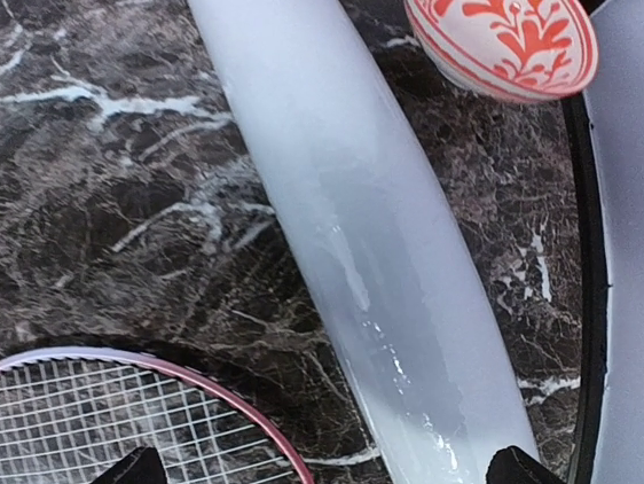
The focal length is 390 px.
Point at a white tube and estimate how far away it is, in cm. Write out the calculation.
Pixel: (364, 215)
Edges: (309, 288), (456, 225)
Size in the image = sqrt((456 - 309)**2 + (288 - 225)**2) = 160 px
Physical size ~ 5.9 cm
Distance = focal length * physical size / size in the image = 390 * 5.9 / 160 = 14.4 cm
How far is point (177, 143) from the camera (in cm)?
18.3
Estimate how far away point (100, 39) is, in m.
0.181
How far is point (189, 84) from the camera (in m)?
0.186
